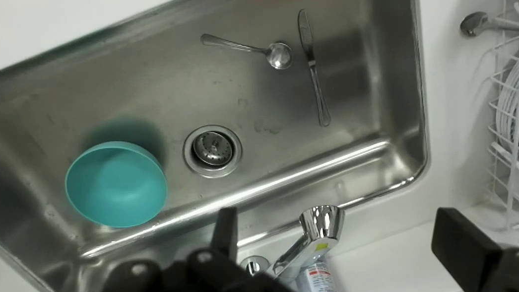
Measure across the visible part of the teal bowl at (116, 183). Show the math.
True size ≈ 17.0 cm
Edges: (65, 184), (166, 184)
Size in pixels = 166 - 65 = 101 px
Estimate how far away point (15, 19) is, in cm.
41.8
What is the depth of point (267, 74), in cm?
64.7
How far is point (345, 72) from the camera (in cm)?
66.6
